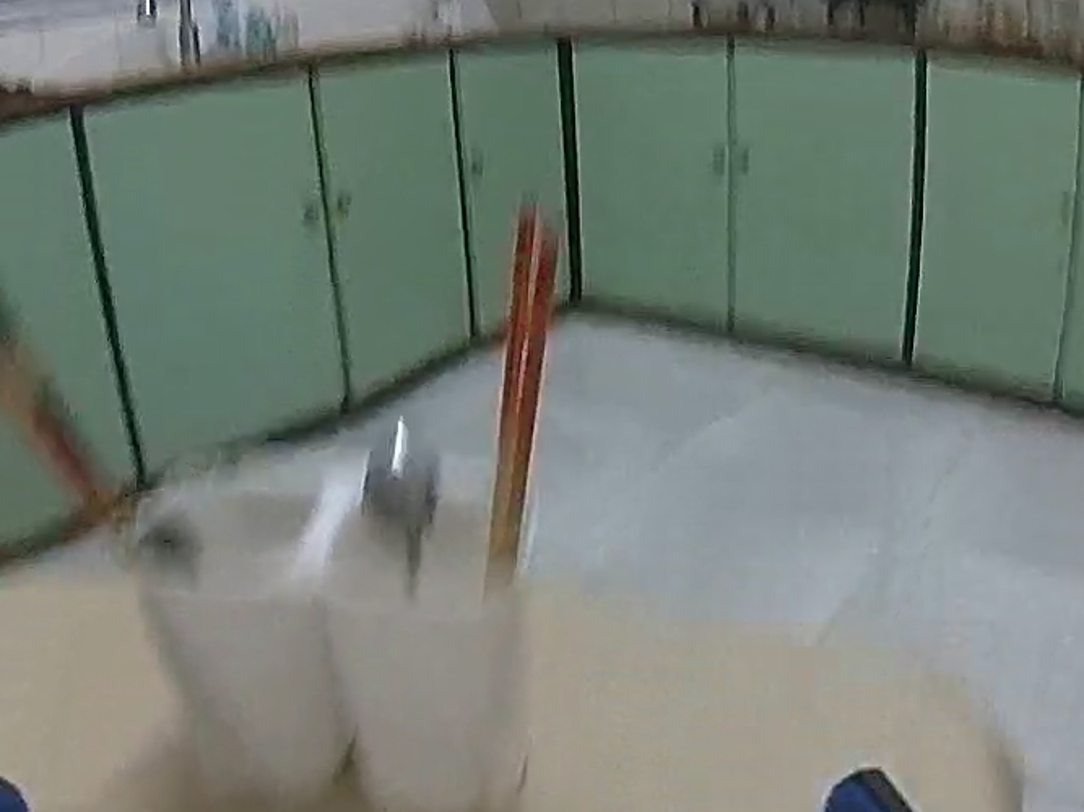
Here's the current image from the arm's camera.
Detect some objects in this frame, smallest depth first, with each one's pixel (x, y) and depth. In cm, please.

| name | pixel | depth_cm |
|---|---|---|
| green cabinet | [1001, 146] | 170.3 |
| green cabinet | [212, 211] | 174.5 |
| green cabinet | [387, 130] | 198.6 |
| green cabinet | [824, 138] | 198.6 |
| green cabinet | [507, 99] | 225.4 |
| green cabinet | [654, 120] | 226.8 |

